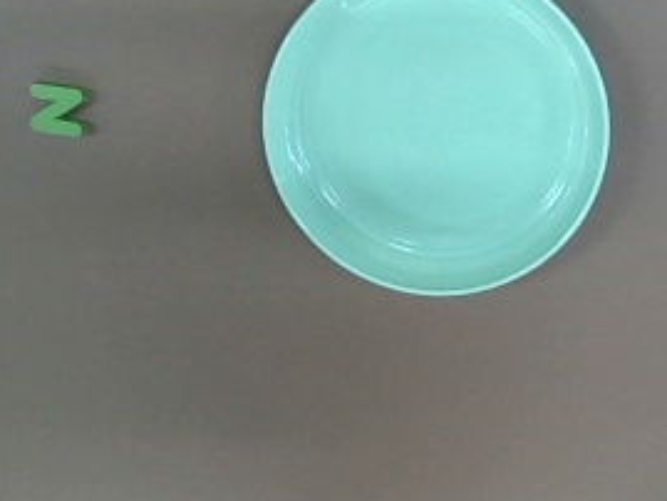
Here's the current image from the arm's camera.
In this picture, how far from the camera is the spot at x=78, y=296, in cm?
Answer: ~65.6cm.
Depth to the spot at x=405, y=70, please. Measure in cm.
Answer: ~55.8cm.
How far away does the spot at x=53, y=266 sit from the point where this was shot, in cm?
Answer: ~65.2cm.
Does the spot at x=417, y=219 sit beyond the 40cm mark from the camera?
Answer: Yes.
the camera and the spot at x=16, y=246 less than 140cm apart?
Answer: Yes.
